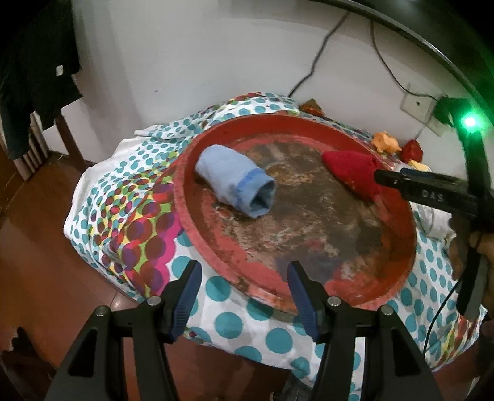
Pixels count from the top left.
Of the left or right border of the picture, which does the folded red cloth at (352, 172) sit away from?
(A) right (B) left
(B)
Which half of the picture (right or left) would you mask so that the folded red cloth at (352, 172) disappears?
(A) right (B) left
(A)
